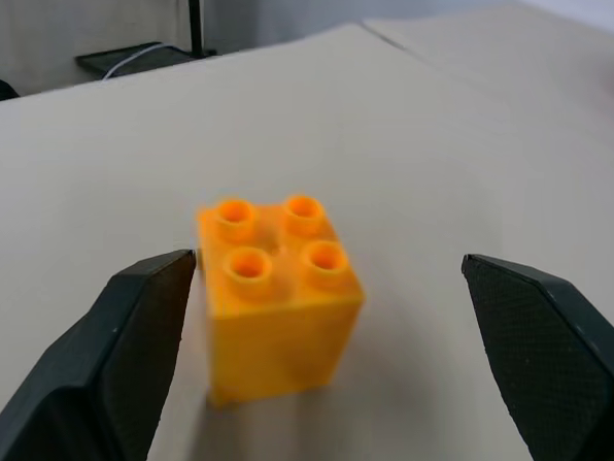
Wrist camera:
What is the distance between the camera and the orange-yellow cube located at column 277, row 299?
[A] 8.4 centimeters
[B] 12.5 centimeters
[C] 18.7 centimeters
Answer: [A] 8.4 centimeters
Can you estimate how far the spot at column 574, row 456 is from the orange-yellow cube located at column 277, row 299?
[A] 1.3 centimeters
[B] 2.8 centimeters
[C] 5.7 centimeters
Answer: [C] 5.7 centimeters
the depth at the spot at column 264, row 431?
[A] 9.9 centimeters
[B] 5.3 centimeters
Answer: [A] 9.9 centimeters
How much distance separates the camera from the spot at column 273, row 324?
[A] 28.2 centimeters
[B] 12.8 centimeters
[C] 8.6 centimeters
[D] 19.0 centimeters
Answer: [C] 8.6 centimeters
